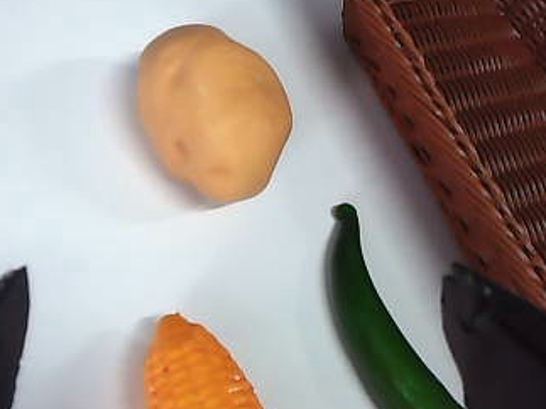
i need the depth for the potato
32.7 centimeters
Width of the potato please.
7.4 centimeters
